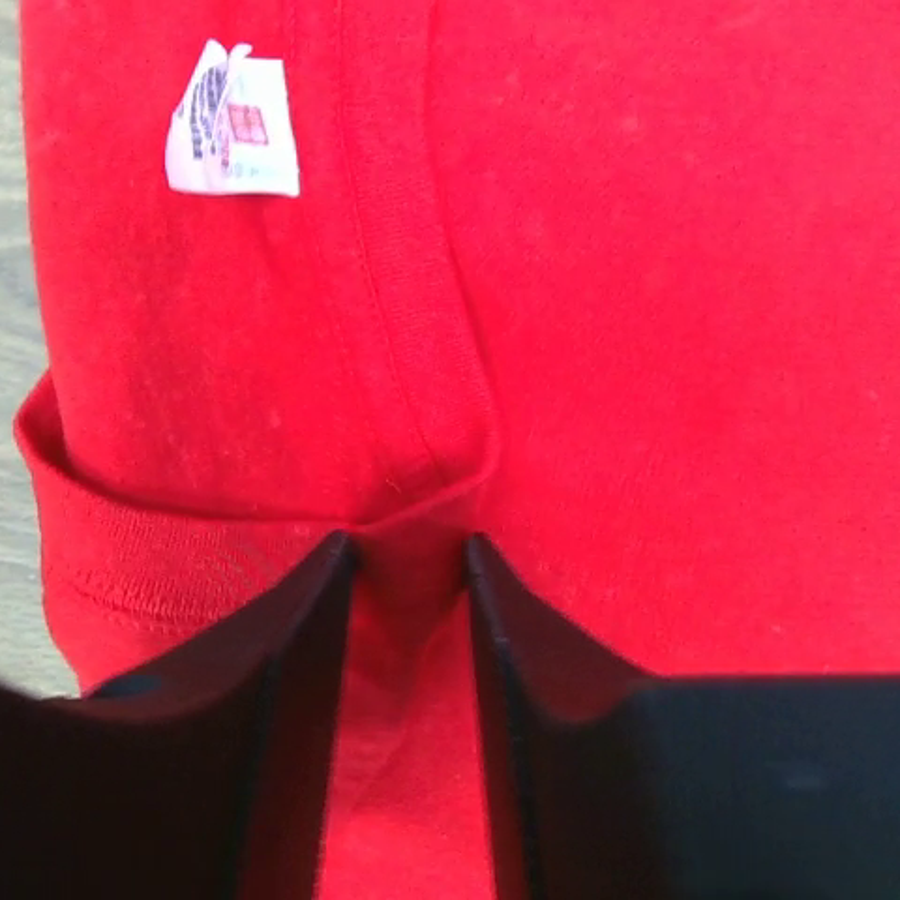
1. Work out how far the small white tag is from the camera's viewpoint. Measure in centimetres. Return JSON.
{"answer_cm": 14.1}
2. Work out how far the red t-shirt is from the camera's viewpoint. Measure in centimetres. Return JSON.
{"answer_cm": 14.9}
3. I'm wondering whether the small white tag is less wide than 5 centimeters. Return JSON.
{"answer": true}
